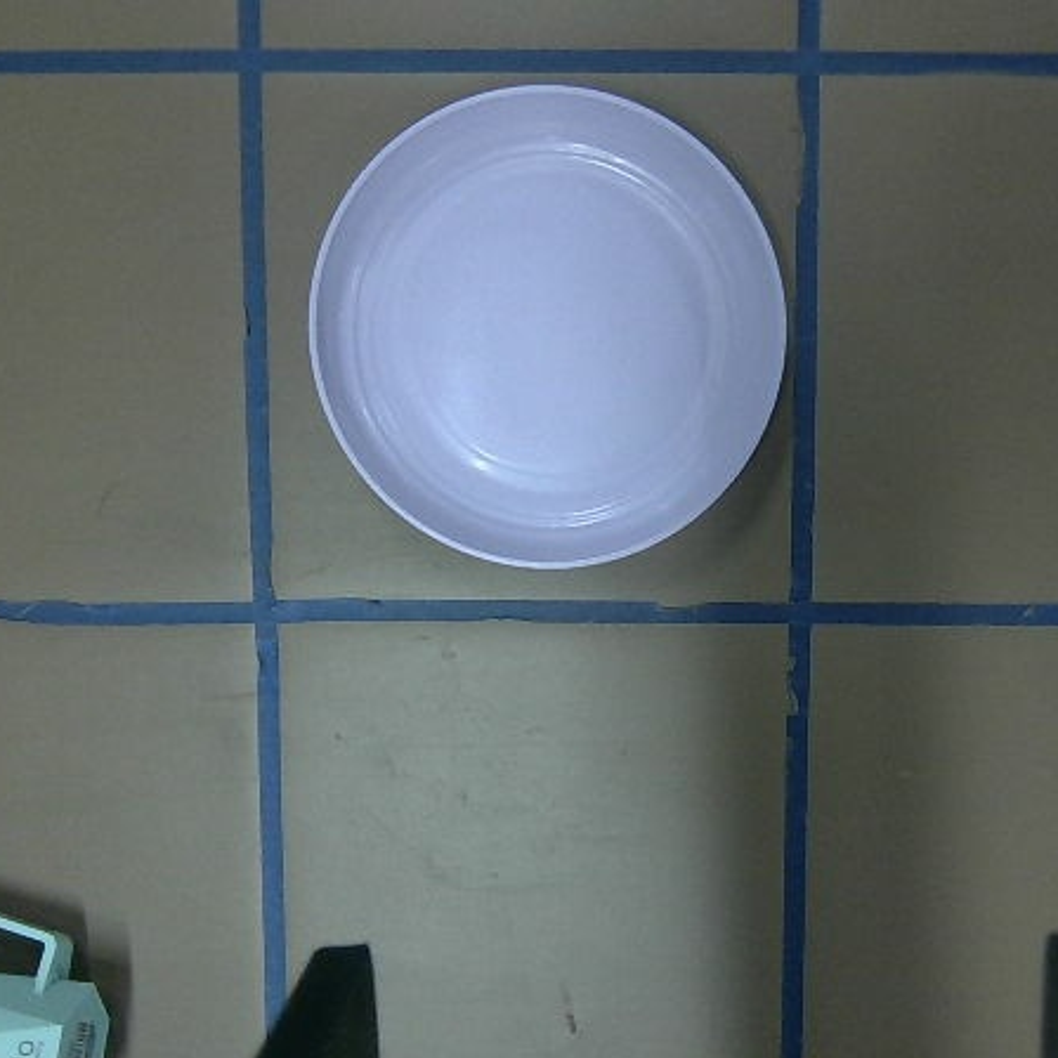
Given the blue tape grid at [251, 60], is the plate at [546, 317] left or right of it in the image?
Answer:
right
Given a 430 mm finger opening, is the plate at [546, 317] narrow enough?
Answer:
yep
As seen in the frame, should the blue tape grid be carried up or down to reach the plate at [546, 317]?
Answer:
down
